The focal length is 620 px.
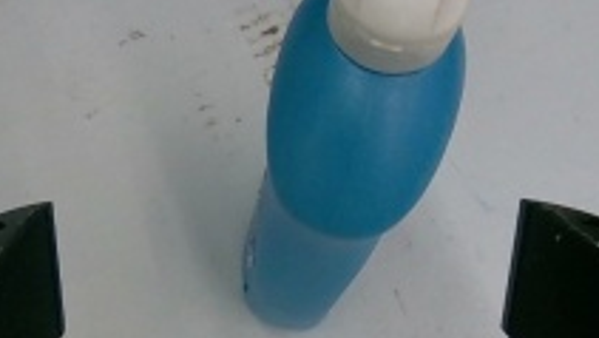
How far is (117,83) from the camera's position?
0.35 meters

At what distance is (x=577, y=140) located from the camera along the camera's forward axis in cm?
37.0

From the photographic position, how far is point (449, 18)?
0.15m

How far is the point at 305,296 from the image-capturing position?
0.800ft

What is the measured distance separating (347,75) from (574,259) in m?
0.08

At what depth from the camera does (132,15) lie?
369 mm

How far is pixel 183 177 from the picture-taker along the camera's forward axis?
32.7cm

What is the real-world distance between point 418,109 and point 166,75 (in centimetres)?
22.2

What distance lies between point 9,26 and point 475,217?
288 mm

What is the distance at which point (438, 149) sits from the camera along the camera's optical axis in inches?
6.75

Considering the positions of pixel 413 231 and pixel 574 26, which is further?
pixel 574 26

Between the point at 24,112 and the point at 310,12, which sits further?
the point at 24,112

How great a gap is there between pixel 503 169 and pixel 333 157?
0.22m

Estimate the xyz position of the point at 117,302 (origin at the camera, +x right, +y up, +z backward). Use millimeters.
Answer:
(-90, -66, -294)

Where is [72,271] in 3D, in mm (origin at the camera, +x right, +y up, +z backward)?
(-115, -51, -297)

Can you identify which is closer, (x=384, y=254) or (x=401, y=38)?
(x=401, y=38)

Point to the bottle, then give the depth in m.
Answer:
[356,171], 0.161 m

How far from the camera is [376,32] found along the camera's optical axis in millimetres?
147
